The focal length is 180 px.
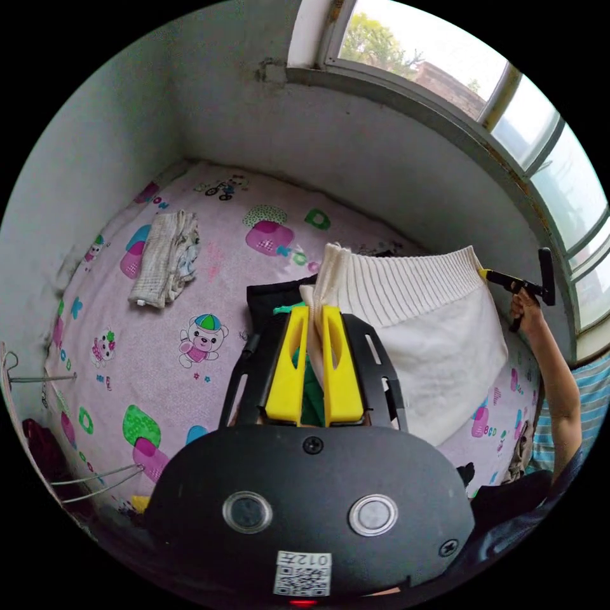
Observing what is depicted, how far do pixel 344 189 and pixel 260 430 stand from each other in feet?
2.282

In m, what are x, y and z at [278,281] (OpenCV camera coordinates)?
(-0.077, -0.073, 0.451)

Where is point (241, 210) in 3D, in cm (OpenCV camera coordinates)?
(-22.2, -33.1, 51.5)

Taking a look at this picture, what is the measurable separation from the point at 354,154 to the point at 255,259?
44.4cm

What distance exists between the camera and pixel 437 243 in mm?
553

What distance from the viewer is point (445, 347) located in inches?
8.59

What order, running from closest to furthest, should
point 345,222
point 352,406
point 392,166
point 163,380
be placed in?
point 352,406, point 163,380, point 392,166, point 345,222

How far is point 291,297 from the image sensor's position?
1.231 ft

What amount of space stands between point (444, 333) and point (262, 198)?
2.152 feet

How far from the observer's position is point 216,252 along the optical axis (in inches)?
17.71

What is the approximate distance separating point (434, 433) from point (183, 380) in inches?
19.58

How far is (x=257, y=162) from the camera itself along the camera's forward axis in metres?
0.543

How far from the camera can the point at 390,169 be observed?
1.317 ft

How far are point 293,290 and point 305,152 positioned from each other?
488 mm

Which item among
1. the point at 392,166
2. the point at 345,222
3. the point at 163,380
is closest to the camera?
the point at 163,380

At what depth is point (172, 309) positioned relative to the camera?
1.239 feet

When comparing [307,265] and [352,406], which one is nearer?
[352,406]

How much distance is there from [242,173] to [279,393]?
844mm

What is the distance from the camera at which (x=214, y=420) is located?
315 mm

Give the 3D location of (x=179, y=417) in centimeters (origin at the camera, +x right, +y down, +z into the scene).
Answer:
(-29.6, 24.7, 29.8)

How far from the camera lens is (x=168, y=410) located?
29.7cm

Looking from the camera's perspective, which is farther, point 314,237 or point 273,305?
point 314,237
